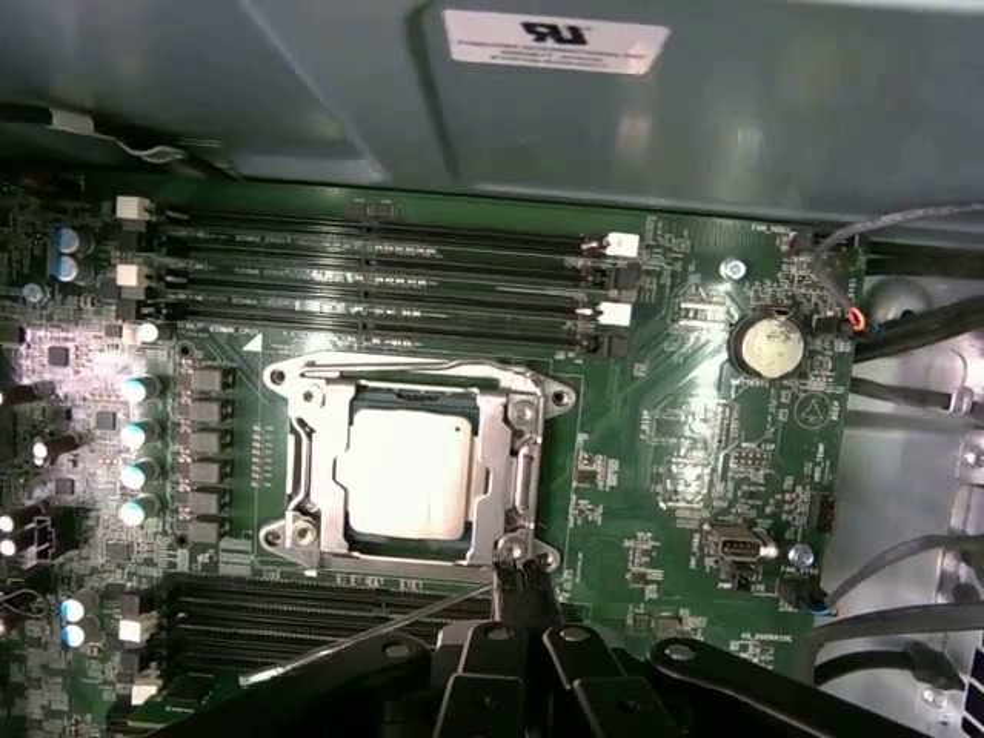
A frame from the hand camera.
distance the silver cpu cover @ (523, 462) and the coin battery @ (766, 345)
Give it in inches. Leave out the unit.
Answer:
3
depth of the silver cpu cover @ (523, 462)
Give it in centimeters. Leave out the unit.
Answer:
20
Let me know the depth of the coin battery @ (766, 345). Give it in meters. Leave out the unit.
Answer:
0.19
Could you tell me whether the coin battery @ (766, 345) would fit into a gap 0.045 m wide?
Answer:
yes
